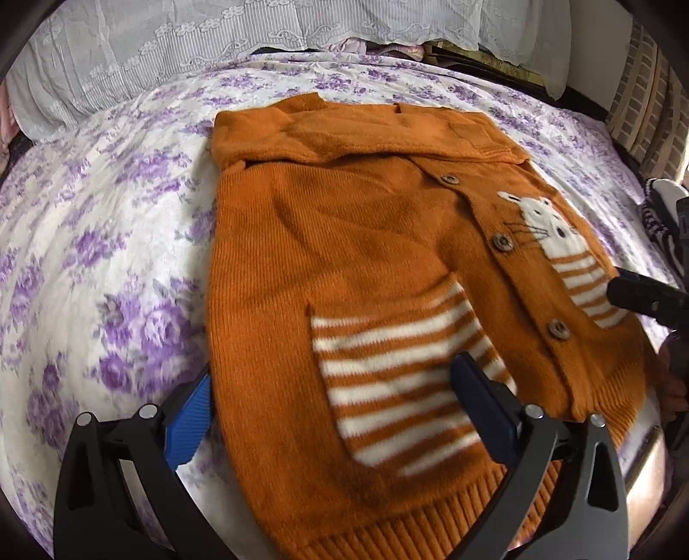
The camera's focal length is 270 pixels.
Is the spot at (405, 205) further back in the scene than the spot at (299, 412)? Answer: yes
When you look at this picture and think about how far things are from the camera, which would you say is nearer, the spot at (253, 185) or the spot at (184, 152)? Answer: spot at (253, 185)
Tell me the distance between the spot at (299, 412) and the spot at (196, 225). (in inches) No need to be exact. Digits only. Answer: 5
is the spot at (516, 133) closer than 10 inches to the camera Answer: no
